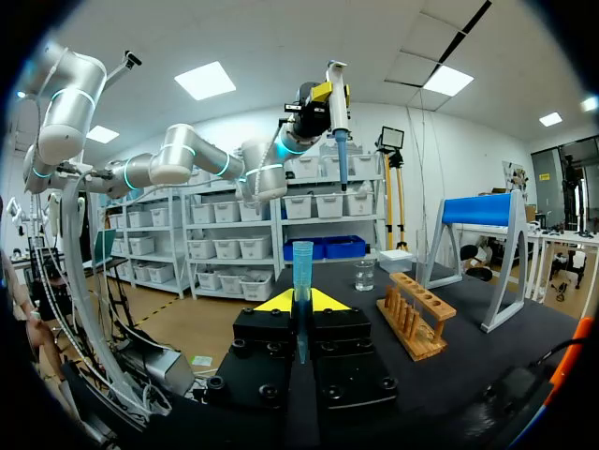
Q1. Could you tell me how far apart pixel <295, 67> and pixel <385, 313> really are?
A1. 2.37 m.

Q2. quick q: pixel <276, 106> farther from cam than pixel <459, 293>? Yes or no?
A2. Yes.

Q3. Along the viewing direction, how far away is pixel <304, 389>?
A3. 0.20 m.

Q4. Pixel <166, 174> closer than 0.2 m to the lens? Yes or no?
A4. No.

Q5. I'd like to know which is nearer the camera: pixel <223, 134> or pixel <295, 67>.
A5. Pixel <295, 67>.

